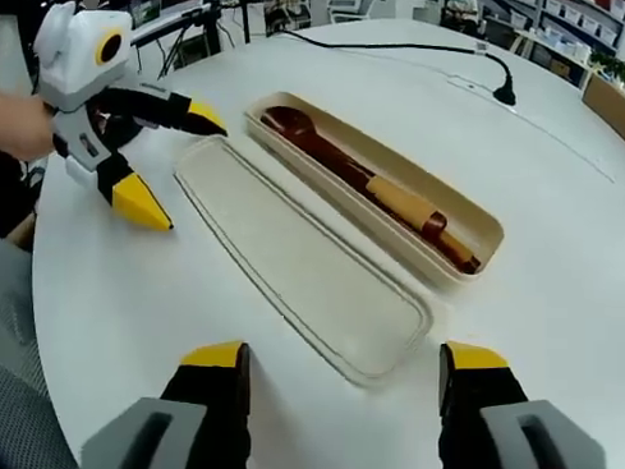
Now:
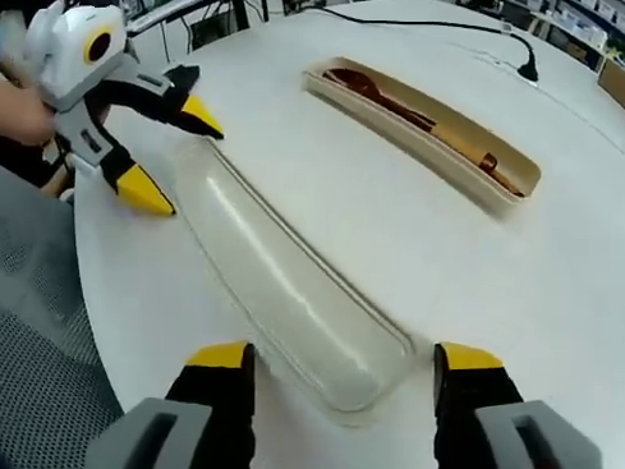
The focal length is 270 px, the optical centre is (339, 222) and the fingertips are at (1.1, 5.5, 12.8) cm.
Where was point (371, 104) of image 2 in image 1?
[302, 154]
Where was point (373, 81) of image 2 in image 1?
[313, 121]
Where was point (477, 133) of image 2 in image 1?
[427, 184]
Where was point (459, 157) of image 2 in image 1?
[394, 221]
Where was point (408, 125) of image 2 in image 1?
[338, 180]
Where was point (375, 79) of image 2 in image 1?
[315, 119]
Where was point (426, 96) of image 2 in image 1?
[371, 139]
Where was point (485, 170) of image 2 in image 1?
[425, 236]
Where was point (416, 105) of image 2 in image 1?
[360, 149]
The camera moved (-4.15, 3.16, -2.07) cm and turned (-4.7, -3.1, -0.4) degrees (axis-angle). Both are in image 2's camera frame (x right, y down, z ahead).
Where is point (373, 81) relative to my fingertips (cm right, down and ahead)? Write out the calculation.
Same point in image 1: (313, 121)
Lens distortion: too large to triangulate
Depth by eye ≈ 23.3 cm
Right of the camera ≈ 3.3 cm
Down from the camera ≈ -13.6 cm
From the fingertips = (right, down, depth) - fingertips = (3.3, -13.6, 23.3) - (1.1, 5.5, 12.8) = (2.2, -19.1, 10.5) cm
Would the fingertips close on that exact spot? no
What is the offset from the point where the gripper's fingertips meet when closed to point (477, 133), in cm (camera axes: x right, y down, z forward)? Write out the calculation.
Same point in image 1: (427, 184)
Lens distortion: too large to triangulate
Depth by eye ≈ 18.2 cm
Right of the camera ≈ 10.7 cm
Down from the camera ≈ -6.9 cm
From the fingertips = (right, down, depth) - fingertips = (10.7, -6.9, 18.2) - (1.1, 5.5, 12.8) = (9.6, -12.4, 5.4) cm
Would the fingertips close on that exact spot? no
